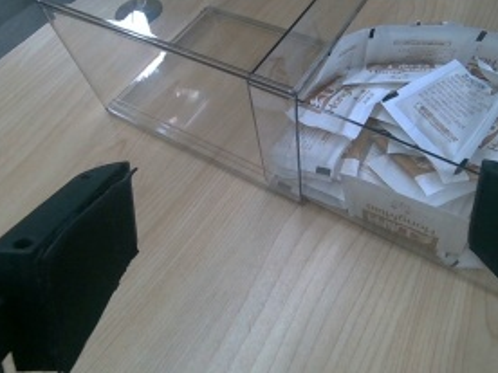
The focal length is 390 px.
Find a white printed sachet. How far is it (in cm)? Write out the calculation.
Location: (444, 109)
Endpoints: (418, 146), (490, 89)
Apparent size = sqrt((490 - 418)^2 + (146 - 89)^2) = 92 px
Physical size: about 4.6 cm
Distance = focal length * physical size / apparent size = 390 * 4.6 / 92 = 19.5 cm
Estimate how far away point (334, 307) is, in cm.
22.6
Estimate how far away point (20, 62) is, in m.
0.379
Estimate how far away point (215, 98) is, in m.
0.217
